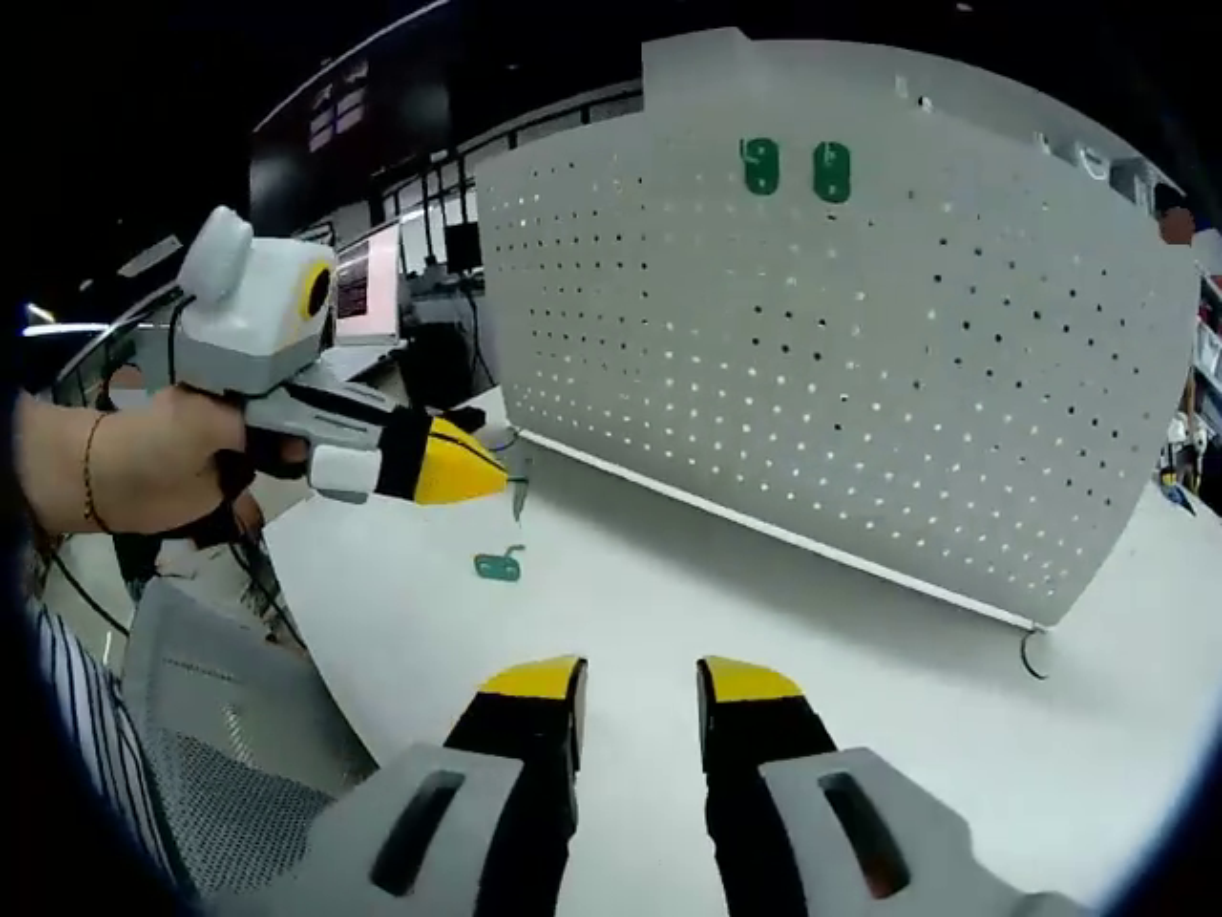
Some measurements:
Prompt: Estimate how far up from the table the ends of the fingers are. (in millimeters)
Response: Approximately 149 mm.

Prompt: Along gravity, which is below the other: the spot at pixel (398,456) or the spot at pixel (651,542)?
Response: The spot at pixel (651,542).

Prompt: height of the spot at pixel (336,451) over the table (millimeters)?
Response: Approximately 206 mm.

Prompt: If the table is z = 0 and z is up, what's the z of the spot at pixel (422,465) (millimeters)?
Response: Approximately 183 mm.

